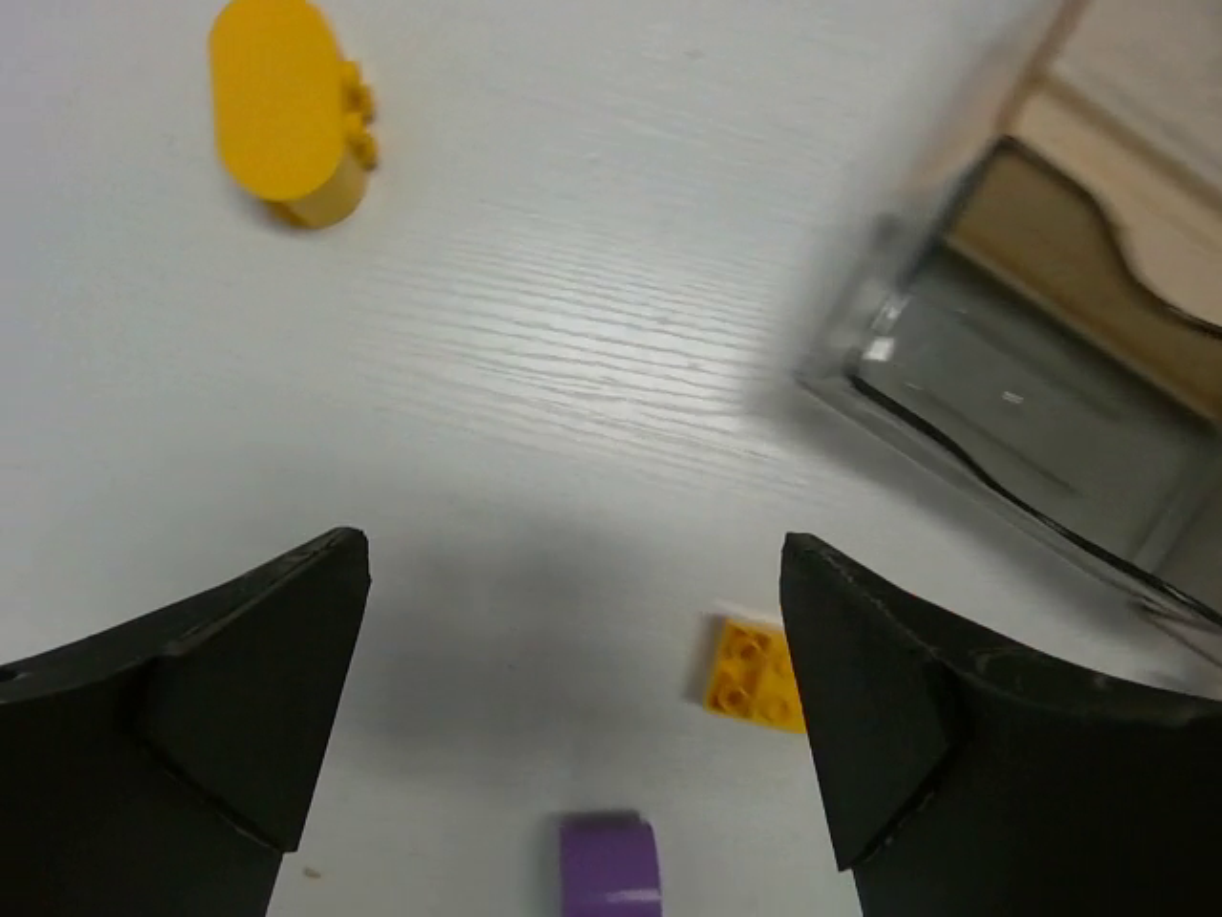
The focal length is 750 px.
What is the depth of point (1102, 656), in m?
0.275
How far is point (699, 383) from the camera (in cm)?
26.3
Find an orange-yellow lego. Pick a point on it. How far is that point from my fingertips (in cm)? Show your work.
Where the fingertips would meet: pixel (569, 550), depth ~ 14.9 cm
Orange-yellow lego: pixel (753, 686), depth ~ 24.9 cm
Ahead = object depth - fingertip depth = 24.9 - 14.9 = 10.0 cm
Right of the fingertips ~ 5.7 cm
Down from the fingertips ~ 5.7 cm
Distance = sqrt(ahead**2 + right**2 + down**2) = sqrt(10.0**2 + 5.7**2 + 5.7**2) = 12.8 cm
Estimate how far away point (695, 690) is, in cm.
26.6
